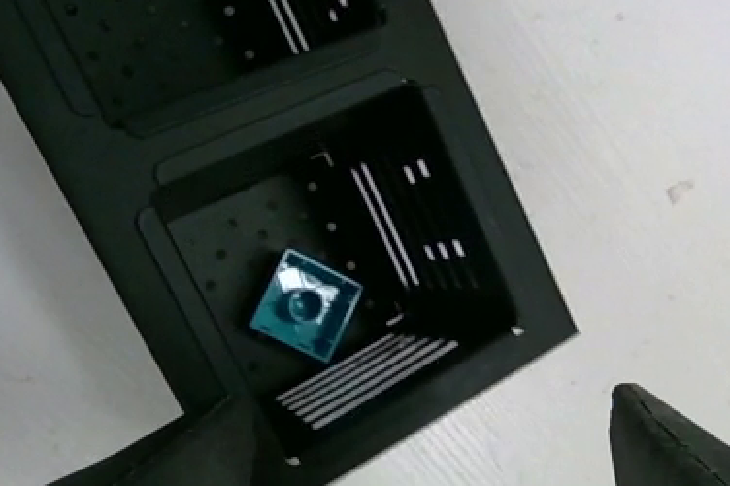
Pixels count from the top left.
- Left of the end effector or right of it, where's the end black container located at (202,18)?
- Confirmed: left.
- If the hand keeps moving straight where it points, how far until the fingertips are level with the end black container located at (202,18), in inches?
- 7.5 in forward.
